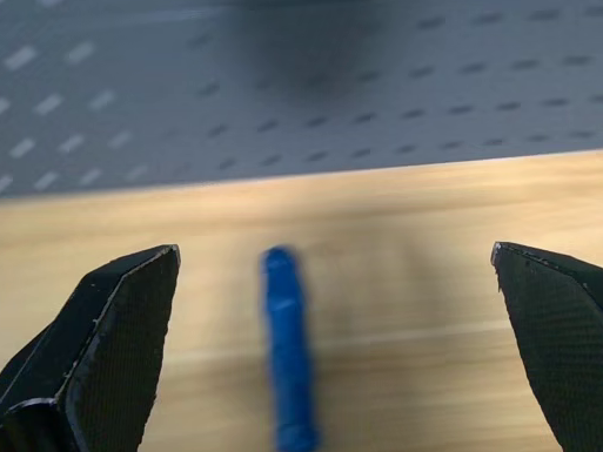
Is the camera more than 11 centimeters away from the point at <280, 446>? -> yes
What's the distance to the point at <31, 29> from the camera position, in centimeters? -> 17.0
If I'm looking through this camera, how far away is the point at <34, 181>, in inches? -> 9.7
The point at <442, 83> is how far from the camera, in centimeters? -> 21.4
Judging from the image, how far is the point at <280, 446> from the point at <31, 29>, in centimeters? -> 18.0
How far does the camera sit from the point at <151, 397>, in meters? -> 0.084
